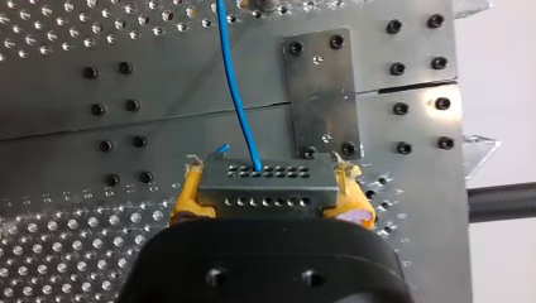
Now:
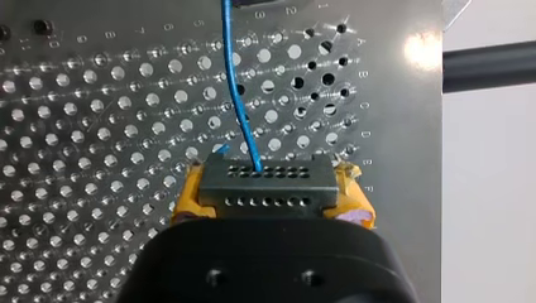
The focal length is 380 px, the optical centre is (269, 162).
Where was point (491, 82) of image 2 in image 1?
[510, 214]
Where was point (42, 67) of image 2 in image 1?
[140, 205]
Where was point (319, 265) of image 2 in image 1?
on the gripper
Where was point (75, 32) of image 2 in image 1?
[168, 179]
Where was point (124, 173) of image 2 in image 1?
hidden
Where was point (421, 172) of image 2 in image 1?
[454, 292]
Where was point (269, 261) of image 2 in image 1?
on the gripper
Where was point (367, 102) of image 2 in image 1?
[405, 233]
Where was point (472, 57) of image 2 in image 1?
[492, 193]
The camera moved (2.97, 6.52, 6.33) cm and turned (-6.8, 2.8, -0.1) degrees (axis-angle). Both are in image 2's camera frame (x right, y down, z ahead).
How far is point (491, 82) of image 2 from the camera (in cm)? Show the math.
Match in image 1: (510, 214)
Lens distortion: small
Without the rotation = (510, 214) rotated by (6.8, -2.8, 0.1) degrees = (483, 168)
Shift in y = 168 − 82 = 86 px
Pixels from centre = 168 − 162 = 6 px
Depth = (focal length × move down − pixels from centre × move ahead) ÷ shift = (380 × 6.52 − 6 × 6.33) ÷ 86 = (2477.6 − 37.98) ÷ 86 = 2439.62 ÷ 86 = 28.4 cm
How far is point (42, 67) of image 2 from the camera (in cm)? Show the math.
Match in image 1: (140, 205)
Lens distortion: small
Without the rotation = (140, 205) rotated by (6.8, -2.8, 0.1) degrees = (120, 160)
Shift in y = 160 − 67 = 93 px
Pixels from centre = 160 − 162 = -2 px
Depth = (focal length × move down − pixels from centre × move ahead) ÷ shift = (380 × 6.52 − (-2) × 6.33) ÷ 93 = (2477.6 − (-12.66)) ÷ 93 = 2490.26 ÷ 93 = 26.8 cm
